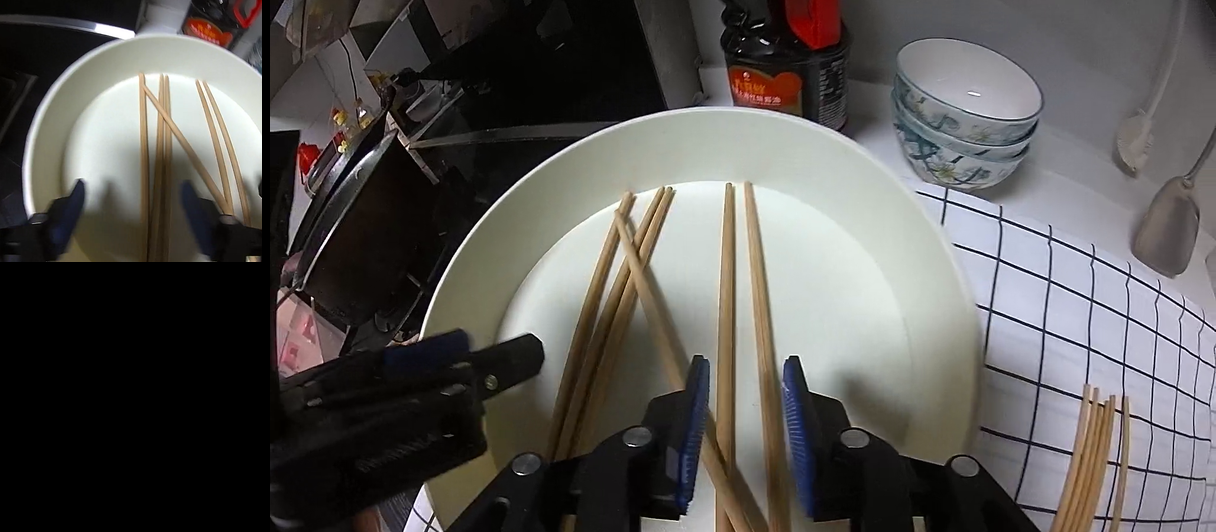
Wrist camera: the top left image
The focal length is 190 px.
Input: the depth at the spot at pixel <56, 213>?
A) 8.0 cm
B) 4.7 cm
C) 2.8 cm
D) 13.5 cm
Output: A) 8.0 cm
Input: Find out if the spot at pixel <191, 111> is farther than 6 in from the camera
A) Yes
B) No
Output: A) Yes
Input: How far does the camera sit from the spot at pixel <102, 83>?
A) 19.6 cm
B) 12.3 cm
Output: A) 19.6 cm
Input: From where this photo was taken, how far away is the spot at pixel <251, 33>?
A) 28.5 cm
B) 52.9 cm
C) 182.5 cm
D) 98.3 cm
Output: A) 28.5 cm
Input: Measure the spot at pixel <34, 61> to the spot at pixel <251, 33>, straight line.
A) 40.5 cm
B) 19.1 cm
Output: A) 40.5 cm
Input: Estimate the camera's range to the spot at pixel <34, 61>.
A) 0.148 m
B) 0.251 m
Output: B) 0.251 m
